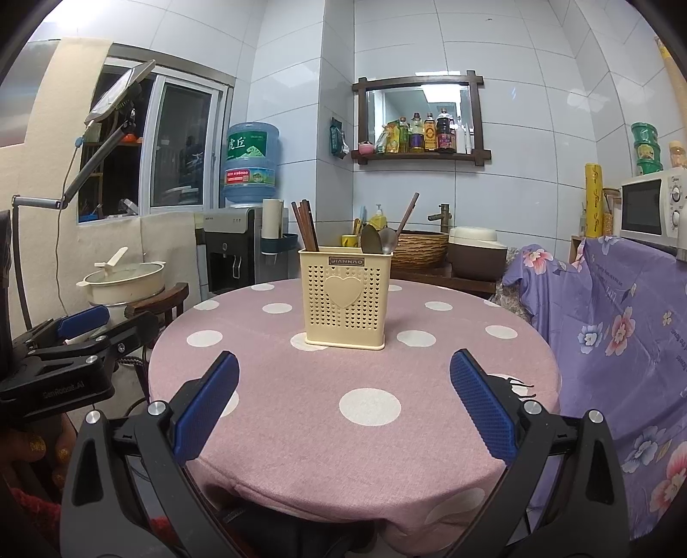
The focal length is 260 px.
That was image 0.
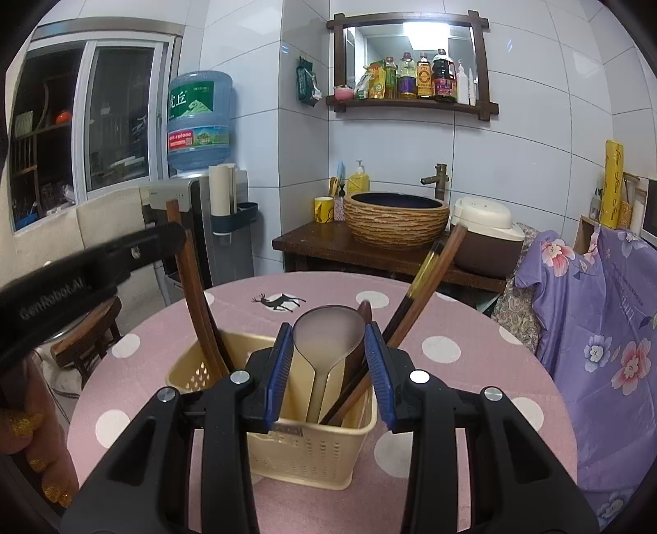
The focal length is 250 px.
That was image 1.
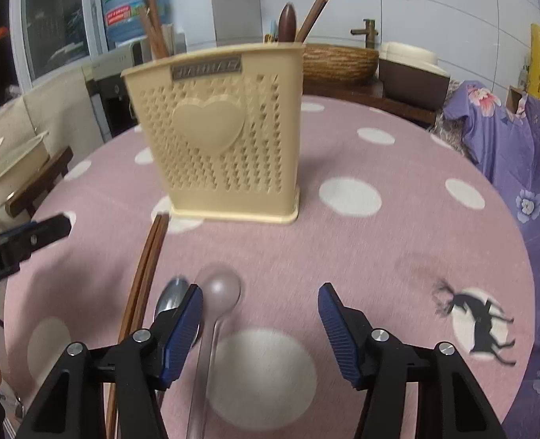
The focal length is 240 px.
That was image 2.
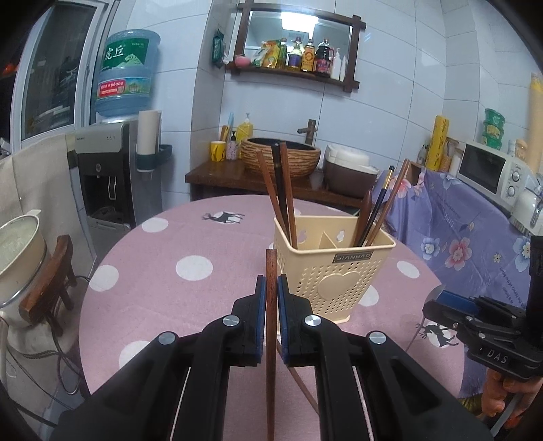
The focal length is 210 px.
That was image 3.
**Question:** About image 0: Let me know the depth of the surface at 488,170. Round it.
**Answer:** 115 cm

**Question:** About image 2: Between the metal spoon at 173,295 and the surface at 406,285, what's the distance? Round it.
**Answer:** 18 cm

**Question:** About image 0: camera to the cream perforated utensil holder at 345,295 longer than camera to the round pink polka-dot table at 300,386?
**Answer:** yes

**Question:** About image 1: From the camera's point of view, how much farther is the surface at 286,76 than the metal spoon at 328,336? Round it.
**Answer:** 62 cm

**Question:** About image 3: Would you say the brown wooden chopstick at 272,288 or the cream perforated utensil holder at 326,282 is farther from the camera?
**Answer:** the cream perforated utensil holder

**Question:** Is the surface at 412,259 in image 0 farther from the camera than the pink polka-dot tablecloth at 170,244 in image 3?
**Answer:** yes

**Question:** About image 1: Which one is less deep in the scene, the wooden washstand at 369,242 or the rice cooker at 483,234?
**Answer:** the rice cooker

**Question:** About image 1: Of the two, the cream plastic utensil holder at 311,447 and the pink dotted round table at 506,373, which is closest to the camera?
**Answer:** the cream plastic utensil holder

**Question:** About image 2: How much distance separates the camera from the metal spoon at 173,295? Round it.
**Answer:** 15 cm

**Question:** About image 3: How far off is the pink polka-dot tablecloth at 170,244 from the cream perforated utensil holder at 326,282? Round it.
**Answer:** 33 cm

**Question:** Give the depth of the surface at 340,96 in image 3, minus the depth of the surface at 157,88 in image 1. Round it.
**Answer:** 31 cm

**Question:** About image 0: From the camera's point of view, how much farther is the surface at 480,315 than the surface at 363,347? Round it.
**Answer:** 14 cm

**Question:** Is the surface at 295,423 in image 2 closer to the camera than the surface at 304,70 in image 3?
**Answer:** yes

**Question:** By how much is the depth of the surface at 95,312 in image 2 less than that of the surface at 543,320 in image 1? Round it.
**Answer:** 34 cm

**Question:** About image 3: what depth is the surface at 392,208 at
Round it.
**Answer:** 79 cm

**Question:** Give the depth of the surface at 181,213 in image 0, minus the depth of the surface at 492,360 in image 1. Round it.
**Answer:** 71 cm

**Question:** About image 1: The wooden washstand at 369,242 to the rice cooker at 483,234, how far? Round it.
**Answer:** 37 cm

